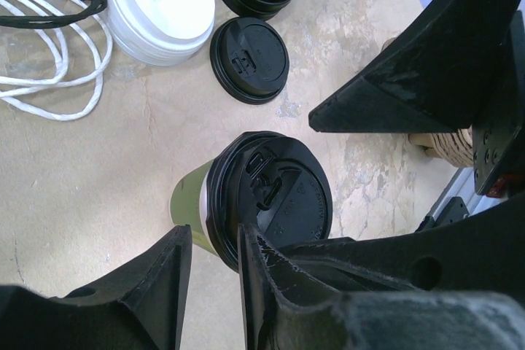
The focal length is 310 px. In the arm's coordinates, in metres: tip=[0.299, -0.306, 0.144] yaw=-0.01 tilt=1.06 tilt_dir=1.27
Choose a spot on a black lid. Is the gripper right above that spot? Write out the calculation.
Black lid: pixel (249, 60)
Spot straight below the gripper: (150, 229)
Offset right in the picture ≈ 0.087 m
Offset up in the picture ≈ 0.167 m
Picture right, in the arm's axes = (cos(yaw), sin(yaw)) = (cos(-0.01), sin(-0.01)) = (1.000, -0.010)
Picture up, in the arm's axes = (-sin(yaw), cos(yaw)) = (0.010, 1.000)
Move = offset right * picture right + offset up * picture up = 0.087 * (1.000, -0.010) + 0.167 * (0.010, 1.000) = (0.089, 0.166) m
Target = tip + move = (0.299, -0.306) + (0.089, 0.166) = (0.388, -0.140) m
Distance to move = sqrt(0.089^2 + 0.166^2) = 0.188 m
Lined up (within 0.02 m)? 0.188 >= 0.02, so no
